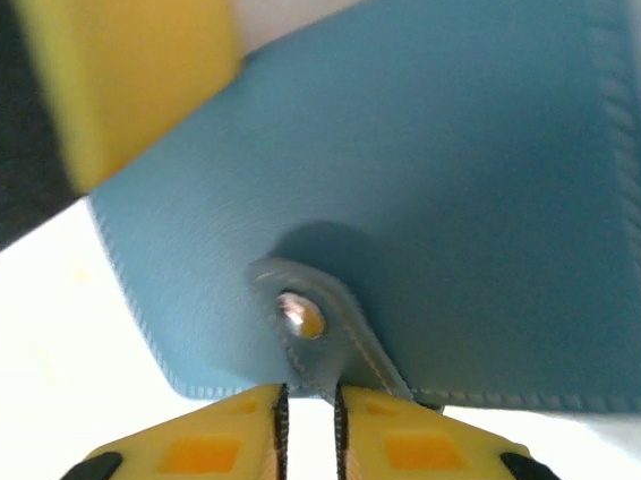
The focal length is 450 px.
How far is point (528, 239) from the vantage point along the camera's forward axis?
0.086m

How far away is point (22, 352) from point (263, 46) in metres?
0.166

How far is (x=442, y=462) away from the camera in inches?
2.74

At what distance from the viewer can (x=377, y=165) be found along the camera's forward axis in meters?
0.092

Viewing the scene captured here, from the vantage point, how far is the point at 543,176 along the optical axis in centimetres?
8.2

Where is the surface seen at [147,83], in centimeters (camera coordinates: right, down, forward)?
(-2.1, -1.9, 5.4)

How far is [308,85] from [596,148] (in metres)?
0.055

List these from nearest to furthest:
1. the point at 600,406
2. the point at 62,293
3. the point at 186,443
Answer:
1. the point at 186,443
2. the point at 600,406
3. the point at 62,293

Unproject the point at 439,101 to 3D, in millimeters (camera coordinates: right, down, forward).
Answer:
(23, -26, 84)

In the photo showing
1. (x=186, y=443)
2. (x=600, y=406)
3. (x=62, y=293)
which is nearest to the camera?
(x=186, y=443)

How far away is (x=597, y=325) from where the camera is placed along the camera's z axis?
0.086m

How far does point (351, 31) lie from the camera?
0.086 meters

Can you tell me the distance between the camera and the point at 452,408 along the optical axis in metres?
0.104

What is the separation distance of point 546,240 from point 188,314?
0.306 feet

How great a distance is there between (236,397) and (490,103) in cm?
7.2

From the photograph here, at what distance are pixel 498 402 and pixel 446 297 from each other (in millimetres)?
26

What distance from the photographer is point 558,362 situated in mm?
91

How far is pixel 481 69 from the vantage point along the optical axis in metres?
0.080

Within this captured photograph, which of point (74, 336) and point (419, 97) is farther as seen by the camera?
point (74, 336)

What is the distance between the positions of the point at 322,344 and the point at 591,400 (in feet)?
0.184

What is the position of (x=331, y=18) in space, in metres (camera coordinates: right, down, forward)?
(0.002, -0.044, 0.087)

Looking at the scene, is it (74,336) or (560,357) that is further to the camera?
(74,336)

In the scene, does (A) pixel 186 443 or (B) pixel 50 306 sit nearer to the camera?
(A) pixel 186 443
